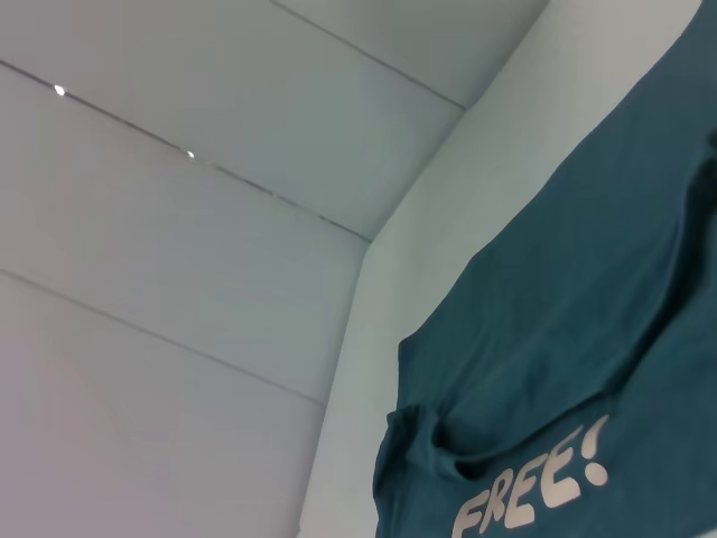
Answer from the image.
How far from the camera would you say the spot at column 489, row 95 is (cm)? Just the number.
Answer: 102.9
What distance is there between the spot at column 54, row 300 and the spot at column 489, row 95 (cm)? Just the number.
Answer: 73.3
What depth would a depth sensor at the camera report for the spot at column 182, row 290 (cm)? Just the number.
Answer: 114.5
What's the range from the camera to the spot at column 87, row 307 (cm)? Just the number.
Answer: 106.5
If I'm looking through this camera, how far away is the spot at column 54, row 300 (cm)? Just the number.
Answer: 105.0
Is it the case that the spot at column 224, row 401 lies farther from the camera than the spot at column 502, row 267? Return a boolean.
Answer: true
